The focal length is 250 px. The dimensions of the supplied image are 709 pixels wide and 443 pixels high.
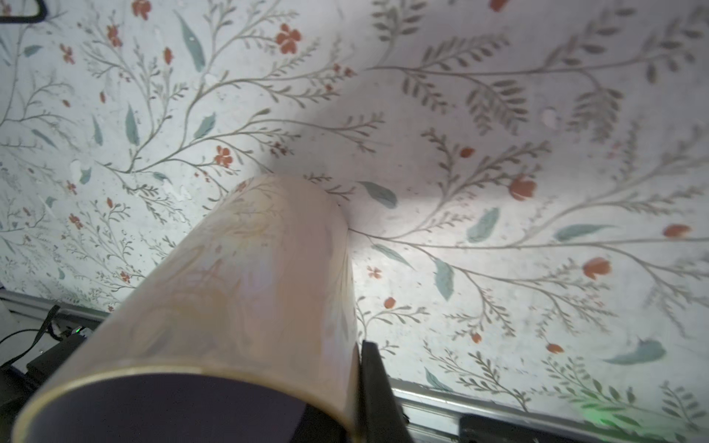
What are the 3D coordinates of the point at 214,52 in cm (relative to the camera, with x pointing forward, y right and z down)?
(15.3, -8.5, -9.5)

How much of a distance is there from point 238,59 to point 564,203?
19.6 centimetres

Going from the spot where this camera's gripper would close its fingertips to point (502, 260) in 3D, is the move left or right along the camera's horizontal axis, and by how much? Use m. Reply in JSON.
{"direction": "right", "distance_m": 0.088}

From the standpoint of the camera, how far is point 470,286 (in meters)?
0.158

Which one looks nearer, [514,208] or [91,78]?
[514,208]

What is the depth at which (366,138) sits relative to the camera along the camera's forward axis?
0.144 meters

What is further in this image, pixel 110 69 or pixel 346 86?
pixel 110 69

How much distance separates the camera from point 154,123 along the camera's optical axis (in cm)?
19.1

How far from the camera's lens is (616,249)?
0.411ft

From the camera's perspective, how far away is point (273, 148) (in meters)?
0.165

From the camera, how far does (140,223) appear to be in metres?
0.245

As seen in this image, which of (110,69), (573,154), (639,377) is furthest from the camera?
(110,69)

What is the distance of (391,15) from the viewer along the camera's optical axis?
0.118 m

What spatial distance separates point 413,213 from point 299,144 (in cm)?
8.3

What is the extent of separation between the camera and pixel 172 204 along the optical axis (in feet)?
0.719

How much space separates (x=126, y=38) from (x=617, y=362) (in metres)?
0.368

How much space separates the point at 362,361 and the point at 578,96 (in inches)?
5.36

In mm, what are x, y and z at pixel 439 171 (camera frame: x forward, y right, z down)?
(138, 49, -24)

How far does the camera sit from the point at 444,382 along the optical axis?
0.197 meters

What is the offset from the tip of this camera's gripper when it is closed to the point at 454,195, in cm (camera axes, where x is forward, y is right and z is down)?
(4.5, 5.7, -6.2)

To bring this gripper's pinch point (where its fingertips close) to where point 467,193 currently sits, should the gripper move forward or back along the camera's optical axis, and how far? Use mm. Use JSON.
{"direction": "forward", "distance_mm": 42}

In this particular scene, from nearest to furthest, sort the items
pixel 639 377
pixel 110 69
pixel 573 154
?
pixel 573 154 < pixel 639 377 < pixel 110 69

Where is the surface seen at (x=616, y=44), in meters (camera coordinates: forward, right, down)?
(0.098, 0.106, -0.064)

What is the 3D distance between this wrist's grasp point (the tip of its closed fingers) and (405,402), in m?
0.169

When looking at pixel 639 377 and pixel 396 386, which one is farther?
pixel 396 386

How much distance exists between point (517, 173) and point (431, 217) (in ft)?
0.158
